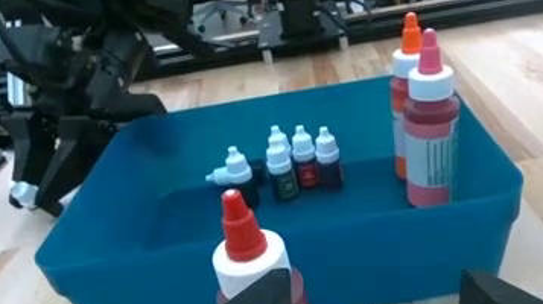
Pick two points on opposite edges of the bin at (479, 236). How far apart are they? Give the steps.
Real size ~ 25.5 cm
Edge pixels: (43, 243), (520, 170)
Size in pixels = sqrt((520 - 43)**2 + (243 - 170)**2) = 483 px
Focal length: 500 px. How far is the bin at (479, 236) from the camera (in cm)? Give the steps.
Depth = focal length * real size / size in pixels = 500 * 25.5 / 483 = 26.4 cm
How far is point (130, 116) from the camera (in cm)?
40.1
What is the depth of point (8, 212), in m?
0.438
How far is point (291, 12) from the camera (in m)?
0.674
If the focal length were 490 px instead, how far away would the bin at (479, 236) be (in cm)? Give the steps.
Depth = focal length * real size / size in pixels = 490 * 25.5 / 483 = 25.9 cm
